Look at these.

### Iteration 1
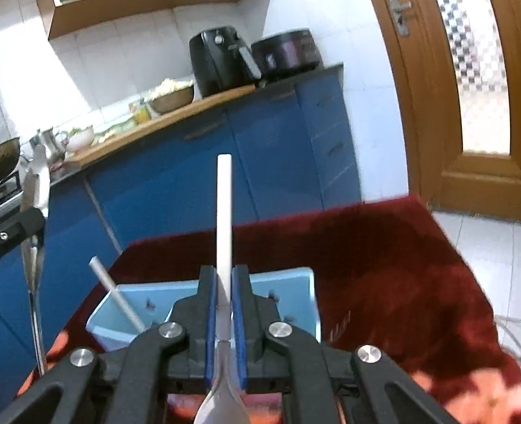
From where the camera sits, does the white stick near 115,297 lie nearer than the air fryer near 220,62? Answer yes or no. Yes.

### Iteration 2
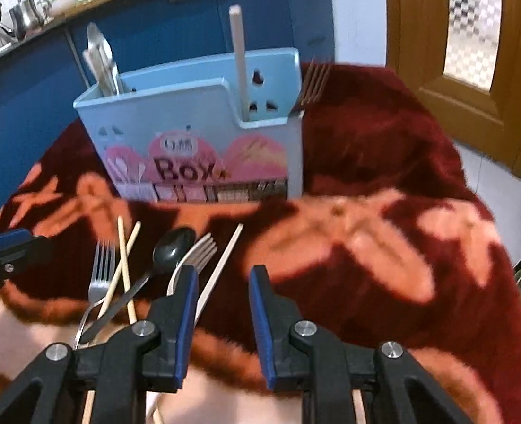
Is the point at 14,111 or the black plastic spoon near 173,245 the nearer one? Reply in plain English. For the point at 14,111 versus the black plastic spoon near 173,245, closer to the camera is the black plastic spoon near 173,245.
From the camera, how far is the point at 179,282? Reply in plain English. The point at 179,282 appears at a camera distance of 10.2 cm.
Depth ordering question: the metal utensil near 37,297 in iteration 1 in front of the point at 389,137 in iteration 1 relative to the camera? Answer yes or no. Yes.
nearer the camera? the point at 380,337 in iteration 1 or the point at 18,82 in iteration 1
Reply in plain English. Out of the point at 380,337 in iteration 1 and the point at 18,82 in iteration 1, closest to the camera is the point at 380,337 in iteration 1.

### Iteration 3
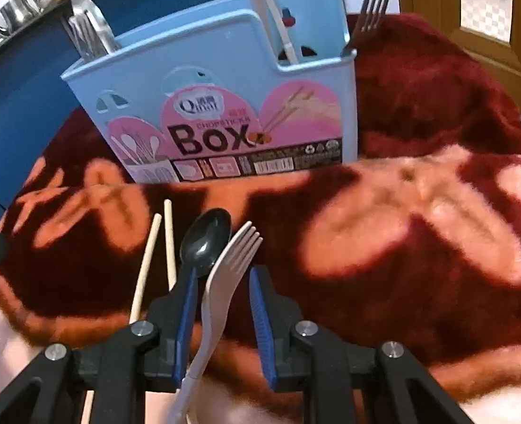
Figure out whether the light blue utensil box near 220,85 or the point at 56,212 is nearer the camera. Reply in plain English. Comparing the point at 56,212 and the light blue utensil box near 220,85, the smaller distance from the camera belongs to the light blue utensil box near 220,85.
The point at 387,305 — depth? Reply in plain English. The point at 387,305 appears at a camera distance of 12.6 cm.
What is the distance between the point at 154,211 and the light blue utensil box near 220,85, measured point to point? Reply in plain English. The point at 154,211 and the light blue utensil box near 220,85 are 10.1 cm apart.
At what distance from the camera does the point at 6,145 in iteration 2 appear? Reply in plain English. The picture puts the point at 6,145 in iteration 2 at a depth of 46.9 cm.

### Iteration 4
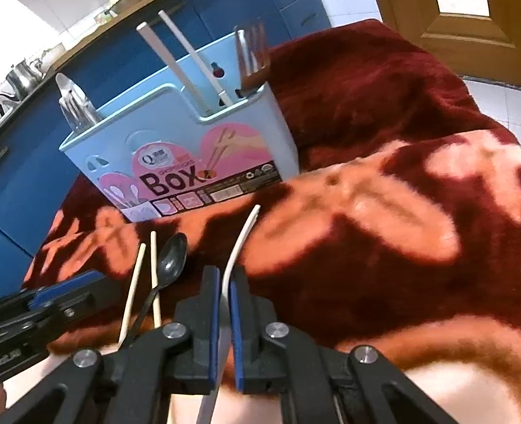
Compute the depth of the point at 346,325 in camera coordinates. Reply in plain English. The estimated depth of the point at 346,325 from the camera is 13.8 cm.
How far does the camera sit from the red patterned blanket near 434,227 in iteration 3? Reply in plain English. The camera is separated from the red patterned blanket near 434,227 in iteration 3 by 14.3 cm.
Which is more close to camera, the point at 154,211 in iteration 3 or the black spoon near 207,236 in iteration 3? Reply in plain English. Of the point at 154,211 in iteration 3 and the black spoon near 207,236 in iteration 3, the camera is closer to the black spoon near 207,236 in iteration 3.
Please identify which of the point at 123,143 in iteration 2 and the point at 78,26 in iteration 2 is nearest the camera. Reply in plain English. Checking the point at 123,143 in iteration 2 against the point at 78,26 in iteration 2, the one with less depth is the point at 123,143 in iteration 2.
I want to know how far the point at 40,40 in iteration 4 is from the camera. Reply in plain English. Relative to the camera, the point at 40,40 in iteration 4 sits at a depth of 74.7 cm.
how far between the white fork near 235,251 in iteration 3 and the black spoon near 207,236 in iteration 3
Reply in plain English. Between the white fork near 235,251 in iteration 3 and the black spoon near 207,236 in iteration 3, the distance is 3.1 cm.
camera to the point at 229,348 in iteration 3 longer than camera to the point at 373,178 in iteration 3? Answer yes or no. No.
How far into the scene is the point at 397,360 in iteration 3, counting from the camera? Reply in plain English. The scene depth at the point at 397,360 in iteration 3 is 6.8 cm.
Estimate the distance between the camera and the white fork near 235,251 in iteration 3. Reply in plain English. The picture puts the white fork near 235,251 in iteration 3 at a depth of 13.1 cm.
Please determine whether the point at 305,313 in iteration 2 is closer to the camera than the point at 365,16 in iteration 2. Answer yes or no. Yes.
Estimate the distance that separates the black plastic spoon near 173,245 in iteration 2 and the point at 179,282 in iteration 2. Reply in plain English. distance from the black plastic spoon near 173,245 in iteration 2 to the point at 179,282 in iteration 2 is roughly 10.7 cm
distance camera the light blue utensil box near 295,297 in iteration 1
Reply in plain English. The camera is separated from the light blue utensil box near 295,297 in iteration 1 by 22.1 cm.
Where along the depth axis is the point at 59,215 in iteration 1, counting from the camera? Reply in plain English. The distance between the lens and the point at 59,215 in iteration 1 is 55.5 cm.
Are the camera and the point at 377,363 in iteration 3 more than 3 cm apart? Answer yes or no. Yes.
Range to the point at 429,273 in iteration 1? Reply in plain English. The point at 429,273 in iteration 1 lies at roughly 28.2 cm from the camera.
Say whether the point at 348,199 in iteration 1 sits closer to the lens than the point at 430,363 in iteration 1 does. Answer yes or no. No.
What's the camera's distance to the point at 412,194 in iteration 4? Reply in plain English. The camera sees the point at 412,194 in iteration 4 at a depth of 16.7 cm.
